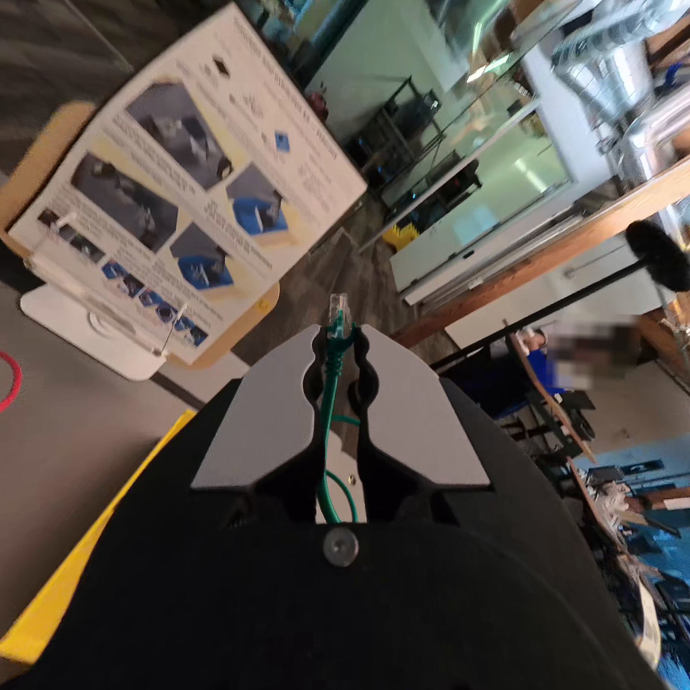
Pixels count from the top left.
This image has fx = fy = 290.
Where along the depth axis is the spot at pixel <363, 561>, counting from the camera? In centimeters, please.
~4.9 centimeters.
Depth of the spot at pixel <423, 289> from the viewer? In centimeters, please.
~426.1 centimeters.
Tell me whether the spot at pixel <201, 24> is closer to the camera than the spot at pixel <586, 519>.
Yes.
The spot at pixel <181, 108> — depth? In centimeters, please.
~37.2 centimeters.
Any idea how far the spot at pixel <363, 561> is from the spot at pixel <181, 108>? In centimeters, please.
~51.6 centimeters.
What's the camera depth reading for the spot at pixel <583, 468>? In centimeters, please.
~397.6 centimeters.
Estimate depth: the spot at pixel <527, 644>. In centimeters, please.
~4.0 centimeters.
Please estimate how far the spot at pixel <423, 289> lies from the spot at pixel <201, 24>. In centimeters, please.
~414.0 centimeters.
